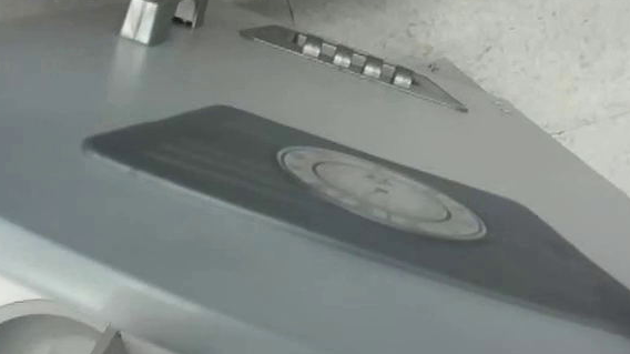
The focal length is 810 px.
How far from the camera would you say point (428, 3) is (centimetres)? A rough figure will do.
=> About 102 cm.
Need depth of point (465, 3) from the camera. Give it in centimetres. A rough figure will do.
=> The depth is 102 cm.
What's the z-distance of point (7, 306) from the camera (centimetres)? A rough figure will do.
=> It's about 62 cm away.
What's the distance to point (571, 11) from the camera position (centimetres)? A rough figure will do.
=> Estimated at 102 cm.
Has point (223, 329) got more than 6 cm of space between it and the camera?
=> yes
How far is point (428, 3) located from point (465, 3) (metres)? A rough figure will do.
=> ~0.05 m
